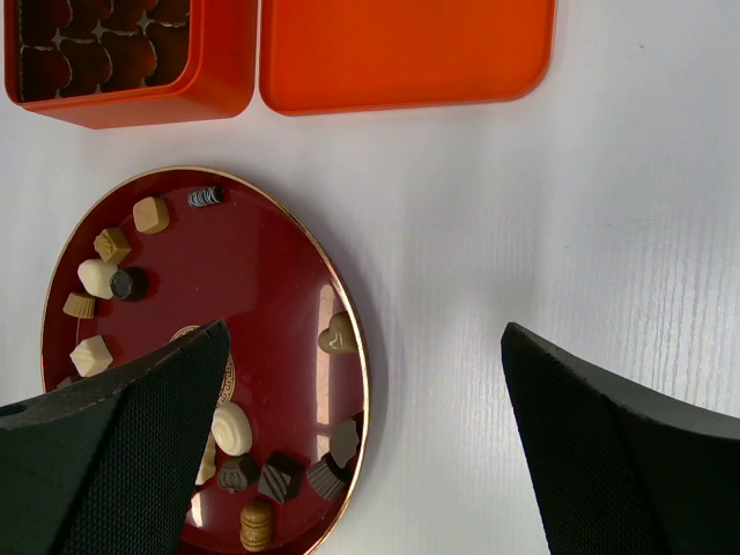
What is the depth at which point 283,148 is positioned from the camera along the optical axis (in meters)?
0.312

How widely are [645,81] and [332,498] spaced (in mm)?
299

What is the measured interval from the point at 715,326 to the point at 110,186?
0.432m

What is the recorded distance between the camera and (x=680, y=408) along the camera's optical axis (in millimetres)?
80

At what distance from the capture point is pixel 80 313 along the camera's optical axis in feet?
1.222

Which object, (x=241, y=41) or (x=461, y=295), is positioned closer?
(x=461, y=295)

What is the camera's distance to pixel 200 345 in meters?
0.123

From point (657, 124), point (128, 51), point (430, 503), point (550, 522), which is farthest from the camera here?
point (128, 51)

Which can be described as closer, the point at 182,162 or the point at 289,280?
the point at 289,280

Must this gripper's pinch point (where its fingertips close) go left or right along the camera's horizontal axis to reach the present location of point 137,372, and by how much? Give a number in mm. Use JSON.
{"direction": "left", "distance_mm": 48}

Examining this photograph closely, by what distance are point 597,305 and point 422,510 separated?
164 mm

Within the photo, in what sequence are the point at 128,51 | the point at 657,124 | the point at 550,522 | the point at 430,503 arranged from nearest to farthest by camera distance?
the point at 550,522 → the point at 657,124 → the point at 430,503 → the point at 128,51

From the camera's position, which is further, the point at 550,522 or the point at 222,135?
the point at 222,135

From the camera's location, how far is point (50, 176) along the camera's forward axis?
40.6 centimetres

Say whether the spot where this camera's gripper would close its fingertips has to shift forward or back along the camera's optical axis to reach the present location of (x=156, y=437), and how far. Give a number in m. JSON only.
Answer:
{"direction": "back", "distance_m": 0.051}

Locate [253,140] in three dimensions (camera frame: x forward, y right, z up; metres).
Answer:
(0.322, -0.084, 0.097)

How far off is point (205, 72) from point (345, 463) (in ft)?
0.850

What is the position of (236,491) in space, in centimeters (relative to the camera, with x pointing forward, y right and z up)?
(32.0, -9.6, -15.3)

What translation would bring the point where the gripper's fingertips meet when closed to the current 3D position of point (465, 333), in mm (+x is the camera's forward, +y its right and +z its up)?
(120, 58, -16)

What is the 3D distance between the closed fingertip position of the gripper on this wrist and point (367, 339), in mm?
146

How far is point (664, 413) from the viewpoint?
76mm

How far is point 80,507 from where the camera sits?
7.3 cm

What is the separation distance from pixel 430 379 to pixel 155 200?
24.3cm

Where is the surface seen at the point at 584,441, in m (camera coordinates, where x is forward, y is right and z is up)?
(0.091, 0.043, -0.033)

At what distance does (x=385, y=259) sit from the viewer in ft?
0.940

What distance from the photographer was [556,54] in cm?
24.4
